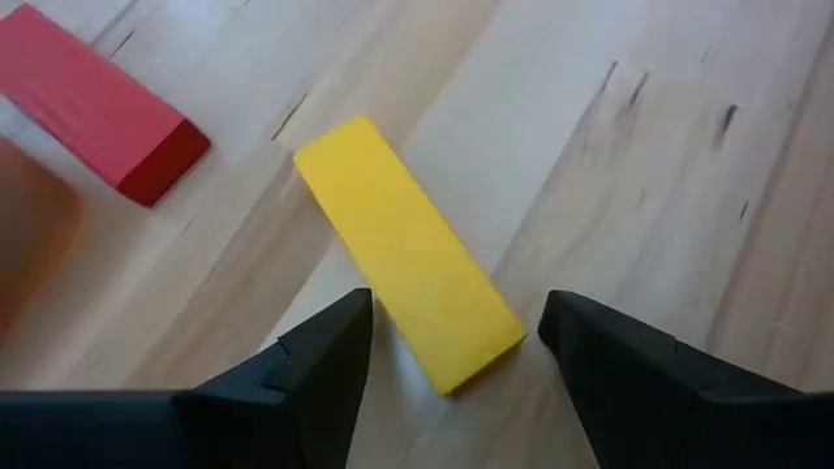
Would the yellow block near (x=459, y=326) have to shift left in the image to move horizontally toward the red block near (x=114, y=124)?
Yes

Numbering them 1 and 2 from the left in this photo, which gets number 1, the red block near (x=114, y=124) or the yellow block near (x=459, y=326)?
The red block

